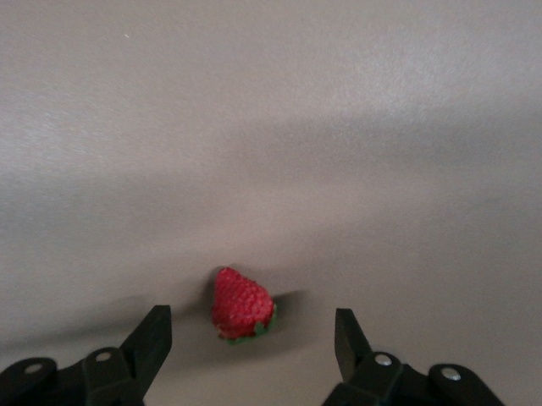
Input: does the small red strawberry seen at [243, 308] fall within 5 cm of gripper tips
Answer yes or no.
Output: Yes.
